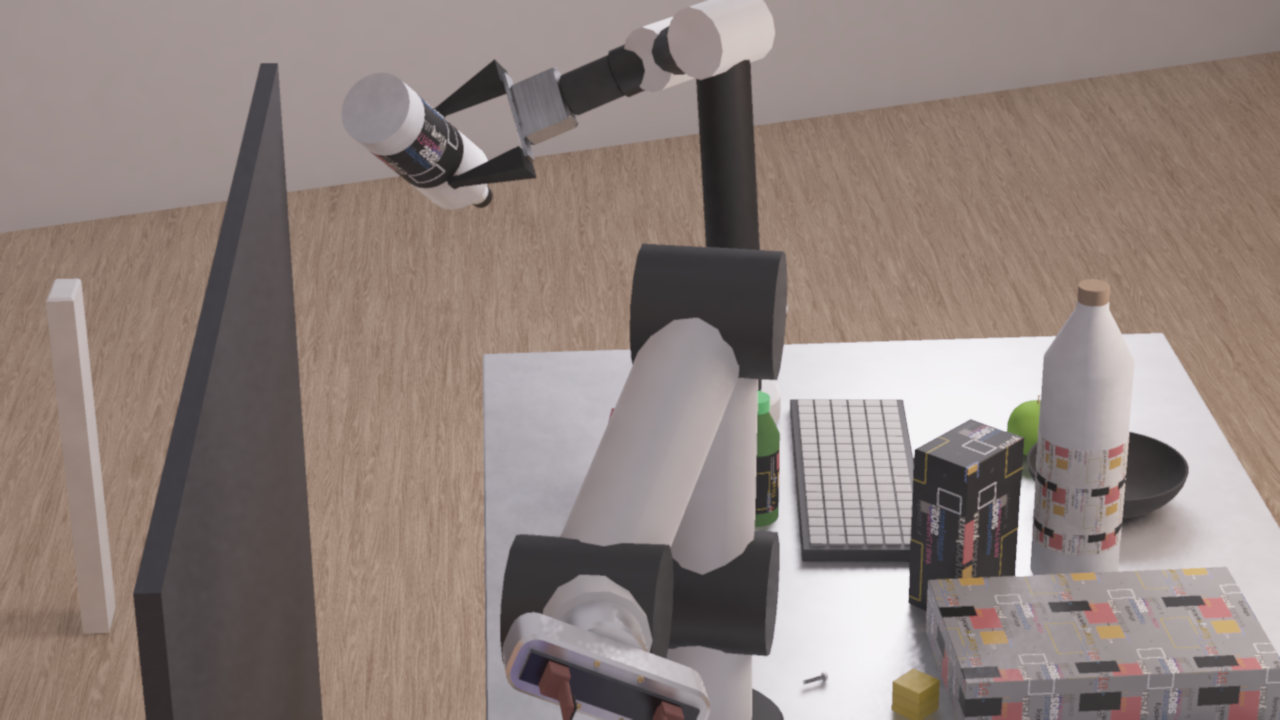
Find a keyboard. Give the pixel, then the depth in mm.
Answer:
[852,479], 2741 mm

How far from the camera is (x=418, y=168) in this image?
10.044 ft

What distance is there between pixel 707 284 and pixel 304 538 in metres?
1.14

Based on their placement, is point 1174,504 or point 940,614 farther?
point 1174,504

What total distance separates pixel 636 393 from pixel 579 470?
74.8cm

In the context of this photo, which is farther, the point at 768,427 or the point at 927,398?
the point at 927,398

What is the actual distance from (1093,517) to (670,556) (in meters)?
0.66

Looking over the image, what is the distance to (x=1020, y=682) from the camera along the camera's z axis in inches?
90.42

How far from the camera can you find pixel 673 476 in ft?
6.66

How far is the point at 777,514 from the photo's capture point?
269.4 cm

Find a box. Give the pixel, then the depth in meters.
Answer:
(964, 507), 2.443 meters

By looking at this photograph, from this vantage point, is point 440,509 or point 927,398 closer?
point 927,398

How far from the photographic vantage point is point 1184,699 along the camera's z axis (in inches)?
91.26

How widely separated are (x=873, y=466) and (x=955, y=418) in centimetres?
18.0

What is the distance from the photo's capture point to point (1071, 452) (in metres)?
2.50

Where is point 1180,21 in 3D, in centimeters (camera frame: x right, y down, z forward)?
(128.2, -80.3, 609.9)

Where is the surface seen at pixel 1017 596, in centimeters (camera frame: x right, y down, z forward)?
(35.7, 22.4, 243.3)

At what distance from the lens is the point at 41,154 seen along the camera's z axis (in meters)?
5.18

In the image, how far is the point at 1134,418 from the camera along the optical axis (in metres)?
2.91
